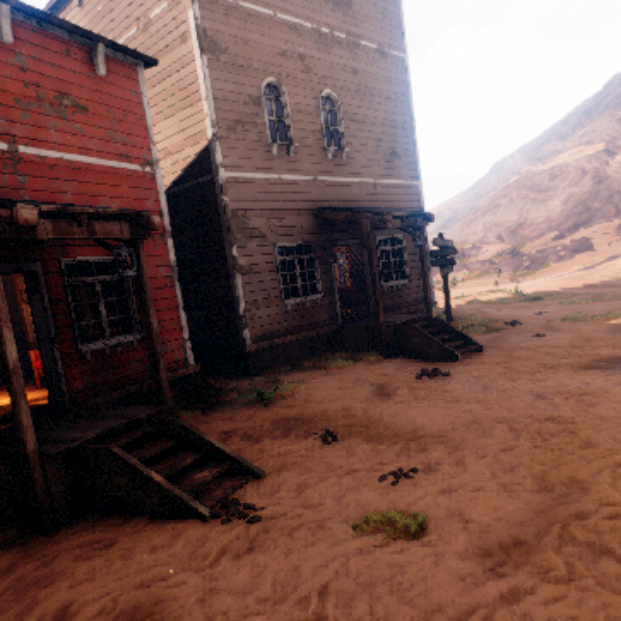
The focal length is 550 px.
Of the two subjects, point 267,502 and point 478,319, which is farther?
point 478,319

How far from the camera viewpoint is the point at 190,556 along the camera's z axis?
5.28 metres

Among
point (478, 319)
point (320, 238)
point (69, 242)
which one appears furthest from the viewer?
point (478, 319)

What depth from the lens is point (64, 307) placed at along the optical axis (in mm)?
9186

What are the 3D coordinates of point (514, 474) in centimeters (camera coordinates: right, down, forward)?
(231, 186, 591)

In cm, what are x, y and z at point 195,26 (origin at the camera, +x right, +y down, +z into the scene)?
(-245, -620, 1269)

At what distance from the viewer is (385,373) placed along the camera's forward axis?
1181cm

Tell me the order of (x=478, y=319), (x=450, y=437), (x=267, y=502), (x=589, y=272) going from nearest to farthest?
(x=267, y=502), (x=450, y=437), (x=478, y=319), (x=589, y=272)

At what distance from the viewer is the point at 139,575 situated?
5035 millimetres

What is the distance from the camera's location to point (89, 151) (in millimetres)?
10019

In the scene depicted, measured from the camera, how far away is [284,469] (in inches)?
287

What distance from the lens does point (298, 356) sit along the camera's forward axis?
569 inches

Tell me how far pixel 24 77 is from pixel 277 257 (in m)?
6.46

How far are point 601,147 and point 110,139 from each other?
58.3 metres

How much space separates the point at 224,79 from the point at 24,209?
833cm

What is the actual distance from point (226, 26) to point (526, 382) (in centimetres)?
1045

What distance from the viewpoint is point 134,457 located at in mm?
6887

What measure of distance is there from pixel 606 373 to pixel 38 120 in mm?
10584

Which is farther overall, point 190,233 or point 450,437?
point 190,233

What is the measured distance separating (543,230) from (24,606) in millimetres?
54783

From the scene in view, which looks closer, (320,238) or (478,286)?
(320,238)

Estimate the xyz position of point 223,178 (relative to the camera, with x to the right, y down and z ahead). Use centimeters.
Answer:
(-194, -298, 1297)

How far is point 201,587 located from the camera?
4681 mm
